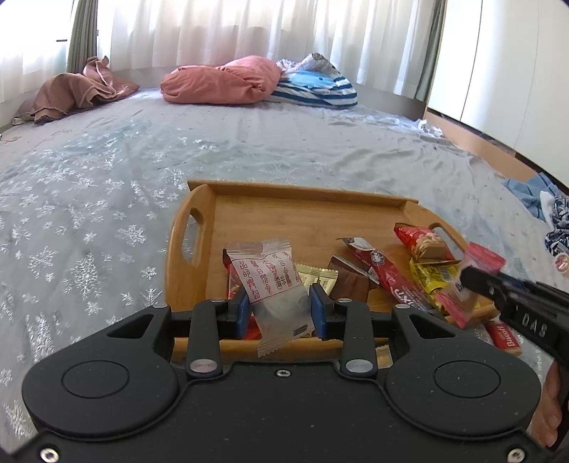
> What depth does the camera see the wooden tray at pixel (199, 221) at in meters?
0.292 metres.
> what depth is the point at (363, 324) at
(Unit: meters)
0.081 metres.
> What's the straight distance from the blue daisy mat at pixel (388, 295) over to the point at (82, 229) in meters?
Not visible.
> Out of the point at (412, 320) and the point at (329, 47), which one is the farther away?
The point at (329, 47).
